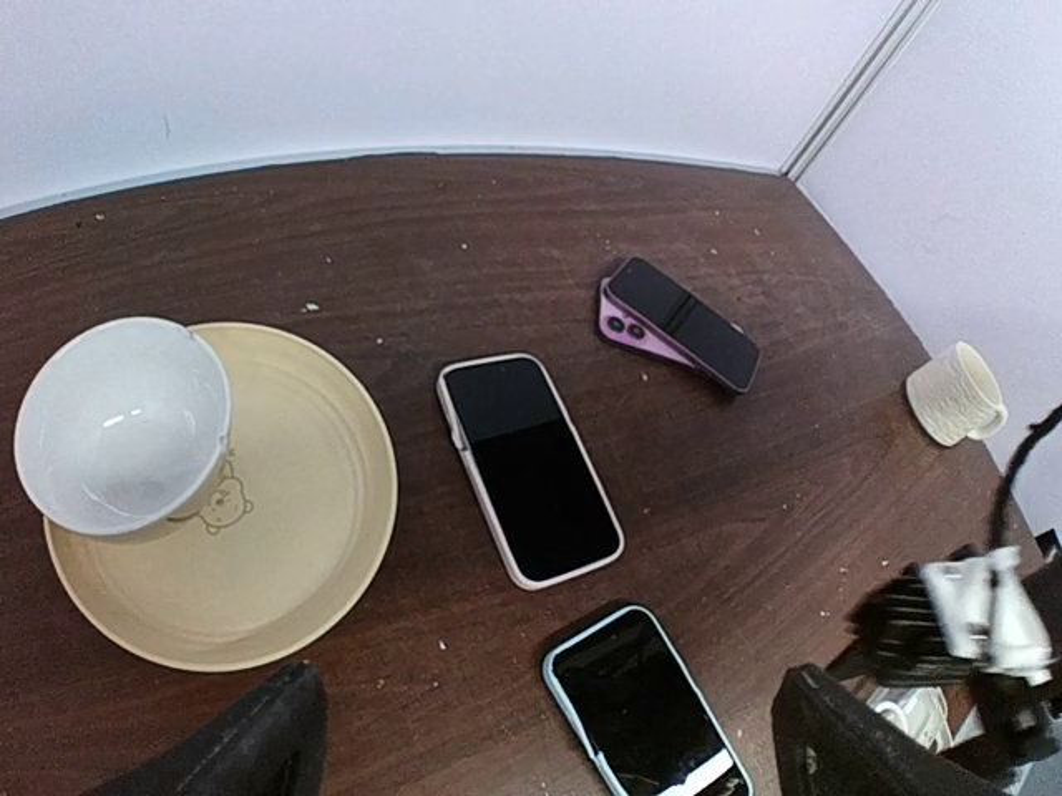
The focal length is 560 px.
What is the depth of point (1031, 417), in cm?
57.7
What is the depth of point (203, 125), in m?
0.374
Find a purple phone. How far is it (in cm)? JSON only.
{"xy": [681, 324], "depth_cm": 45.3}
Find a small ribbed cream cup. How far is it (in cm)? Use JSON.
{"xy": [958, 393], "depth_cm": 50.2}
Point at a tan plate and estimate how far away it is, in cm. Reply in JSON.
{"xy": [314, 548], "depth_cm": 27.5}
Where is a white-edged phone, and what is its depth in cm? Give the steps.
Position in the image: (528, 468)
Endpoints: (483, 358), (575, 575)
Size in the image = sqrt((575 - 483)**2 + (575 - 358)**2) = 236 px
Actual size ~ 15.2 cm
Distance from the camera = focal length * actual size / size in the image = 560 * 15.2 / 236 = 36.1 cm
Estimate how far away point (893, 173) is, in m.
0.683
